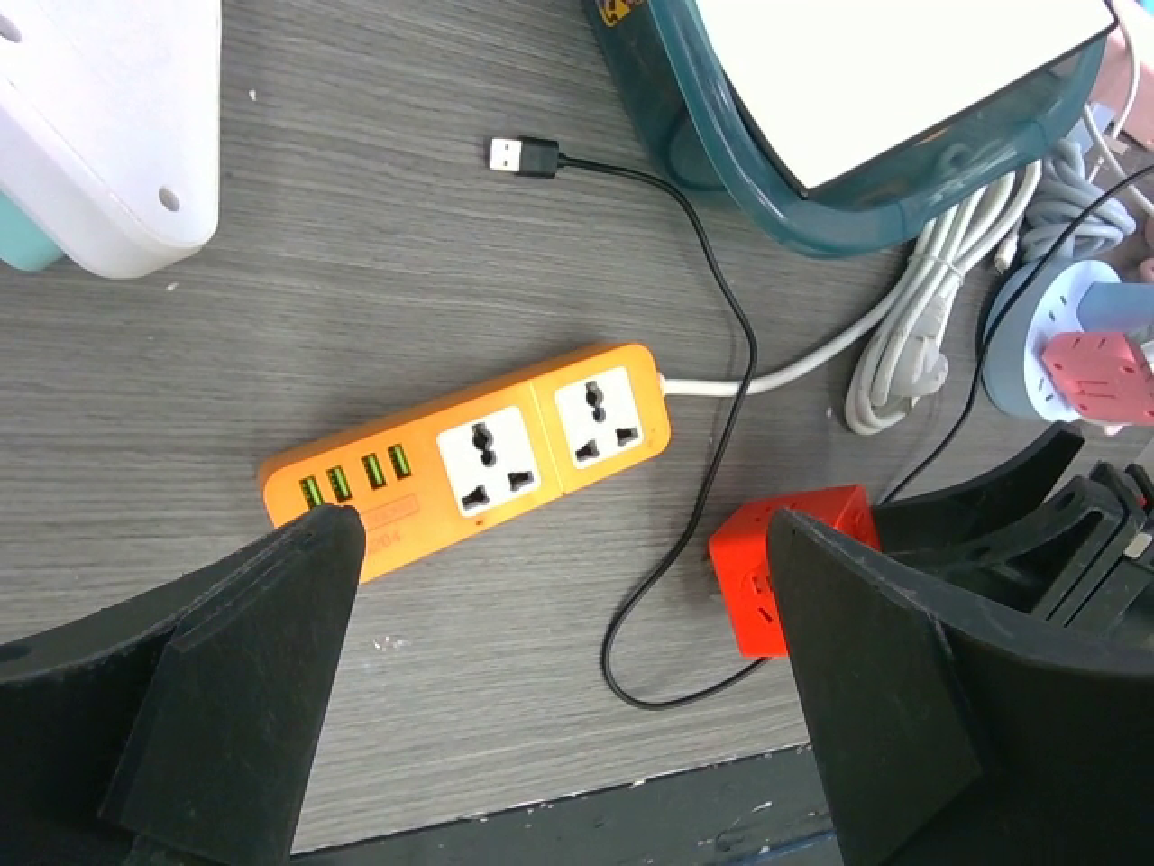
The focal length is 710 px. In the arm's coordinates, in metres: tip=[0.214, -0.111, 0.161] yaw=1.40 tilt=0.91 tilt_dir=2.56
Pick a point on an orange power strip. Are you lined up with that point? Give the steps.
Orange power strip: pixel (471, 451)
Spot straight below the gripper: (416, 467)
Error right in the image ≈ 0.021 m
Error up in the image ≈ 0.005 m
Image right, in the arm's axes = (cos(yaw), sin(yaw)) = (cos(1.40), sin(1.40)) = (0.170, 0.985)
Image up, in the arm's axes = (-sin(yaw), cos(yaw)) = (-0.985, 0.170)
Move = error right × image right + error up × image up = 0.021 × (0.170, 0.985) + 0.005 × (-0.985, 0.170) = (-0.001, 0.022) m
Target = tip + move = (0.214, -0.111) + (-0.001, 0.022) = (0.213, -0.089) m
Distance to move = √((-0.001)² + 0.022²) = 0.022 m
Lined up (within 0.02 m)? 0.022 ≥ 0.02, so no
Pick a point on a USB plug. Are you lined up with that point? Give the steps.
USB plug: pixel (522, 159)
Spot straight below the gripper: (416, 467)
Error right in the image ≈ 0.049 m
Error up in the image ≈ 0.120 m
Image right, in the arm's axes = (cos(yaw), sin(yaw)) = (cos(1.40), sin(1.40)) = (0.170, 0.985)
Image up, in the arm's axes = (-sin(yaw), cos(yaw)) = (-0.985, 0.170)
Move = error right × image right + error up × image up = 0.049 × (0.170, 0.985) + 0.120 × (-0.985, 0.170) = (-0.110, 0.069) m
Target = tip + move = (0.214, -0.111) + (-0.110, 0.069) = (0.104, -0.042) m
Distance to move = √((-0.110)² + 0.069²) = 0.130 m
Lined up (within 0.02 m)? 0.130 ≥ 0.02, so no
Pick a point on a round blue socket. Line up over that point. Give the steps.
Round blue socket: pixel (1064, 327)
Spot straight below the gripper: (416, 467)
Error right in the image ≈ 0.384 m
Error up in the image ≈ 0.065 m
Image right, in the arm's axes = (cos(yaw), sin(yaw)) = (cos(1.40), sin(1.40)) = (0.170, 0.985)
Image up, in the arm's axes = (-sin(yaw), cos(yaw)) = (-0.985, 0.170)
Move = error right × image right + error up × image up = 0.384 × (0.170, 0.985) + 0.065 × (-0.985, 0.170) = (0.001, 0.389) m
Target = tip + move = (0.214, -0.111) + (0.001, 0.389) = (0.215, 0.278) m
Distance to move = √(0.001² + 0.389²) = 0.389 m
Lined up before the move (within 0.02 m)? 0.389 ≥ 0.02, so no
